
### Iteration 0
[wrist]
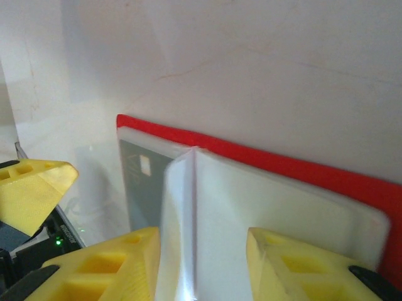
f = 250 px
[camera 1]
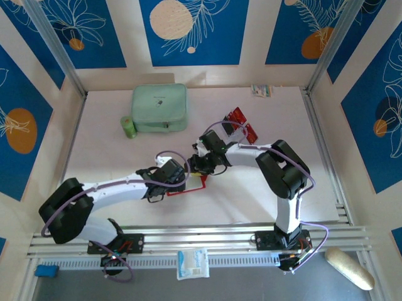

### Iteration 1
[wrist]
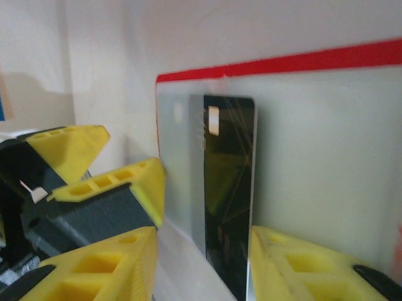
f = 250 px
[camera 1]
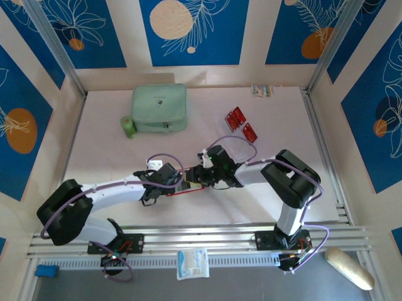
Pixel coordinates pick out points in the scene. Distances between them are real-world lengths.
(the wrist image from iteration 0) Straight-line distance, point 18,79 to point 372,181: 460 millimeters.
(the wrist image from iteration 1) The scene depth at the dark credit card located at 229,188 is 115 millimeters.
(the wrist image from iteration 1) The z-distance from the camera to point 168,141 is 166 millimeters.
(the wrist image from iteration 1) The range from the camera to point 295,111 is 85 millimeters.
